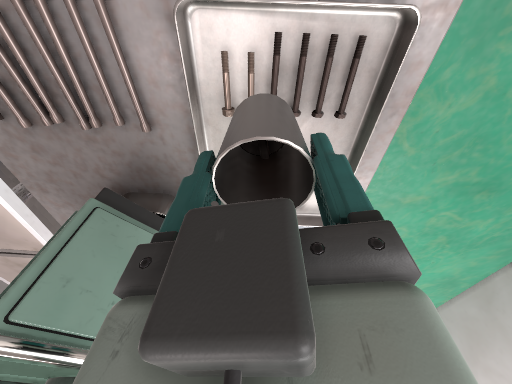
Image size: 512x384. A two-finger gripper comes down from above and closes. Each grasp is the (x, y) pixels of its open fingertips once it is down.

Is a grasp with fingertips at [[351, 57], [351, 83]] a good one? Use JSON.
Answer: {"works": false, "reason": "too_narrow"}

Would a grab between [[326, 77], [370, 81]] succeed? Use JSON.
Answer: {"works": false, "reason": "blocked"}

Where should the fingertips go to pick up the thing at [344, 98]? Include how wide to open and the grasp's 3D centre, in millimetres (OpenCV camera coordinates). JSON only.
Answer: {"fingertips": [[335, 78], [362, 80]], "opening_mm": 30, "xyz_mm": [105, -127, 236]}

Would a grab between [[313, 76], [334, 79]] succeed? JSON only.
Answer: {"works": true}

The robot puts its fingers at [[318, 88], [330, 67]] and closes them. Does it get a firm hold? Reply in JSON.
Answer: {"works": false, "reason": "too_narrow"}

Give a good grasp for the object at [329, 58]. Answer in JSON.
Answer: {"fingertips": [[310, 77], [336, 79]]}

